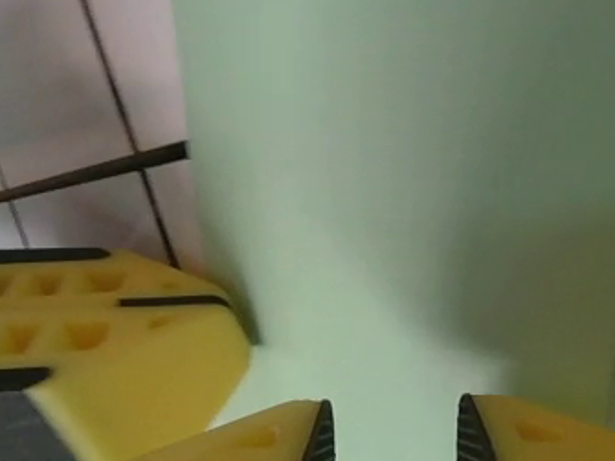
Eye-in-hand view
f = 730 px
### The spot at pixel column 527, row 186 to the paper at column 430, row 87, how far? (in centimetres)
Roughly 1.9 centimetres

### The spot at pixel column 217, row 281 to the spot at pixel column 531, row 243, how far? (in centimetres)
Roughly 8.4 centimetres

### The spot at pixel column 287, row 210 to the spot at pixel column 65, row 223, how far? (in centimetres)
Roughly 10.8 centimetres

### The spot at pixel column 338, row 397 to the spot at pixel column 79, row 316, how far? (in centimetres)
Roughly 5.3 centimetres

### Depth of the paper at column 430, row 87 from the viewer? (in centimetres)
Roughly 9.7 centimetres

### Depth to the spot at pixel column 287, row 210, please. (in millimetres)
Roughly 132 millimetres

